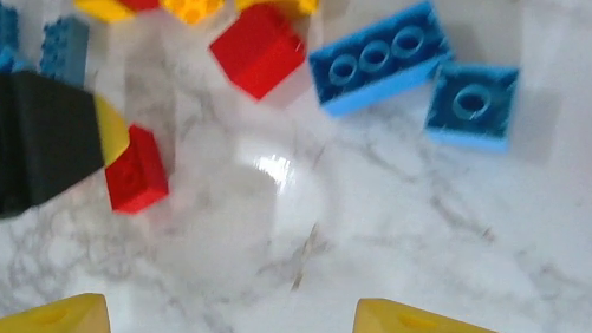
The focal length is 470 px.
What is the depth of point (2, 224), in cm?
37.9
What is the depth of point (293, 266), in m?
0.238
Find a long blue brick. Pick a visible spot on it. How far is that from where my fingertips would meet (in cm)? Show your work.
Where the fingertips would meet: at (231, 320), depth: about 9.3 cm
Long blue brick: at (65, 45), depth: about 36.4 cm
Ahead = object depth - fingertip depth = 36.4 - 9.3 = 27.1 cm
Right of the fingertips: about -12.9 cm
Down from the fingertips: about -11.1 cm
Straight-line distance = sqrt(ahead^2 + right^2 + down^2) = sqrt(27.1^2 + (-12.9)^2 + (-11.1)^2) = 32.0 cm
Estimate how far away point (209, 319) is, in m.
0.255
